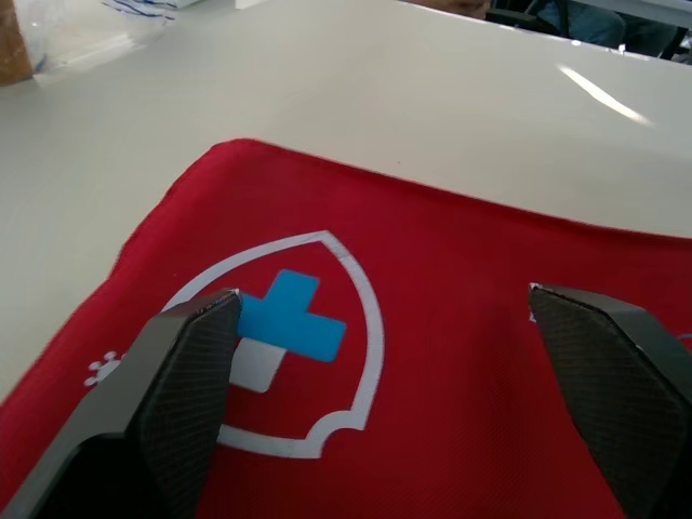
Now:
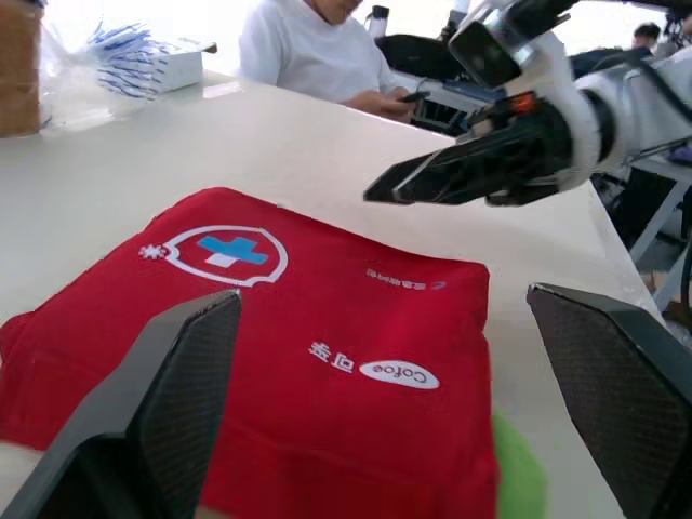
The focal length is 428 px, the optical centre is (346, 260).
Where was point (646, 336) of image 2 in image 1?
on the gripper
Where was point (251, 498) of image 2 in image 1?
out of view
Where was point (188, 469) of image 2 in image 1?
on the gripper
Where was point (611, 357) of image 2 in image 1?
on the gripper
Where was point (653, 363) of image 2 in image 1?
on the gripper
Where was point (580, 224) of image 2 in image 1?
out of view
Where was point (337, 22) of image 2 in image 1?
out of view
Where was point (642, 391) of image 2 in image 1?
on the gripper
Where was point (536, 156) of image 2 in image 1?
out of view
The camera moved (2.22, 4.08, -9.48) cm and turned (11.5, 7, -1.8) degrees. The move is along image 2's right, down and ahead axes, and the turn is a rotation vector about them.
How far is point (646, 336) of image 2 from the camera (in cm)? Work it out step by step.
Match in image 1: it moves with the camera, so can't triangulate
Estimated depth ≈ 6.8 cm
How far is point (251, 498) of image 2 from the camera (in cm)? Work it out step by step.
Match in image 1: out of view, so can't triangulate
Estimated depth ≈ 12.5 cm
